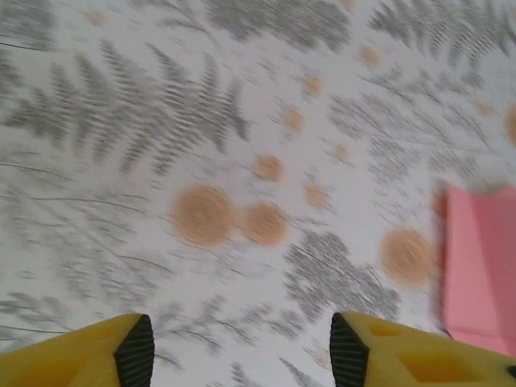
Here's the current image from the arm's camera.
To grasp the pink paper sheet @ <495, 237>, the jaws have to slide right.
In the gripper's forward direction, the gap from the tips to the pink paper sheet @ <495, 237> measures 167 mm.
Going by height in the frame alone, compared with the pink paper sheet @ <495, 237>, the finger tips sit lower.
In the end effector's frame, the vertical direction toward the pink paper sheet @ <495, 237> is down.
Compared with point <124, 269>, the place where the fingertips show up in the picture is lower.
